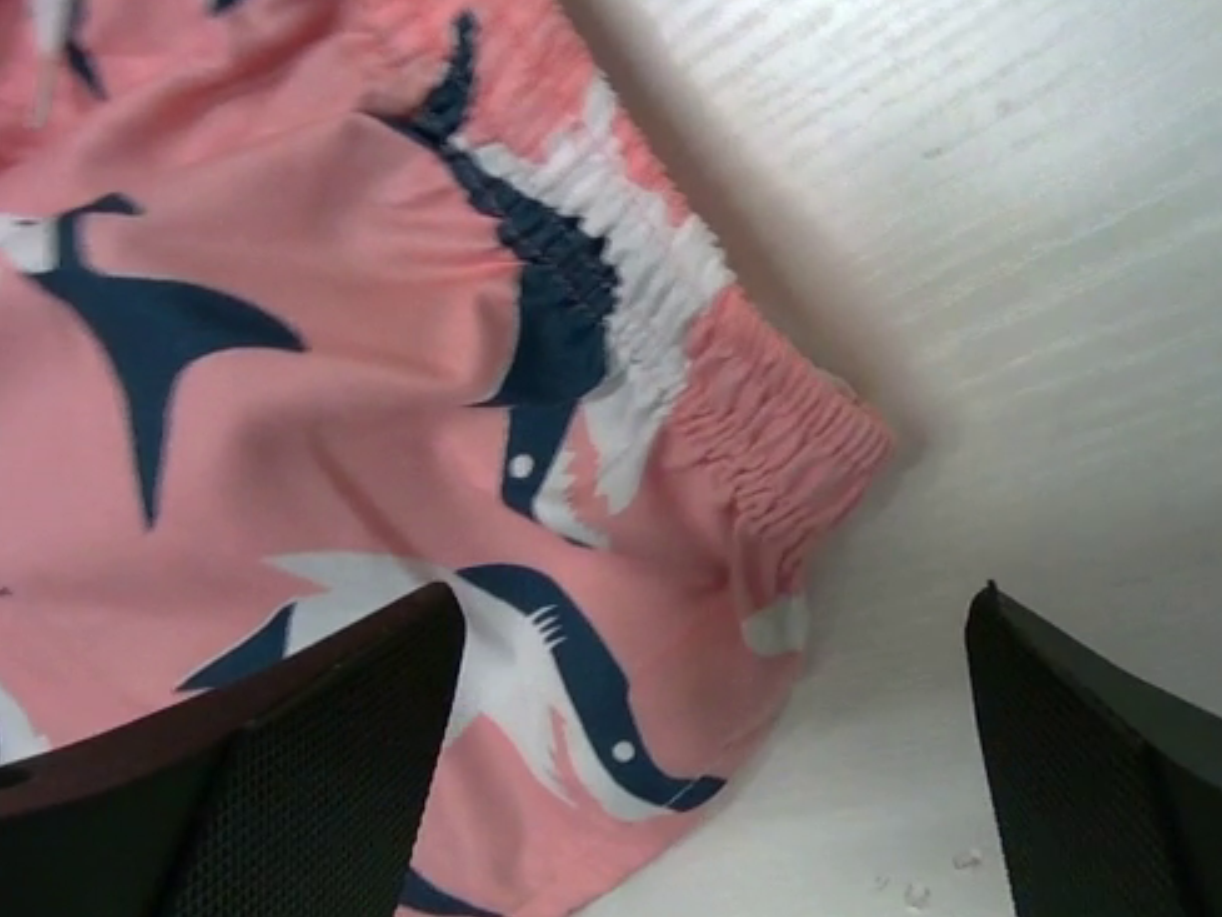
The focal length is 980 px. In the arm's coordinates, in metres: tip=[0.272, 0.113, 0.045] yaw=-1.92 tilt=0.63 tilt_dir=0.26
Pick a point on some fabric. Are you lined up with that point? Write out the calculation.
Fabric: pixel (343, 311)
Where the gripper would land if it went straight down: (750, 566)
Offset right in the picture ≈ -0.066 m
Offset up in the picture ≈ 0.040 m
Picture right, in the arm's axes = (cos(yaw), sin(yaw)) = (cos(-1.92), sin(-1.92)) = (-0.342, -0.940)
Picture up, in the arm's axes = (-sin(yaw), cos(yaw)) = (0.940, -0.342)
Move = offset right * picture right + offset up * picture up = -0.066 * (-0.342, -0.940) + 0.040 * (0.940, -0.342) = (0.060, 0.048) m
New position = tip + move = (0.272, 0.113) + (0.060, 0.048) = (0.332, 0.161) m
Distance to move = sqrt(0.060^2 + 0.048^2) = 0.077 m
Lined up (within 0.02 m)? 0.077 >= 0.02, so no
